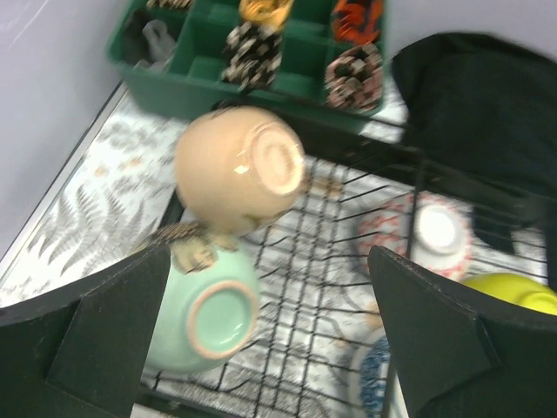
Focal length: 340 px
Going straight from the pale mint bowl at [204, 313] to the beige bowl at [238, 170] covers 103 millimeters.
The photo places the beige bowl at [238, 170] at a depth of 253 millimeters.
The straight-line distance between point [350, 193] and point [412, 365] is 309 millimeters.
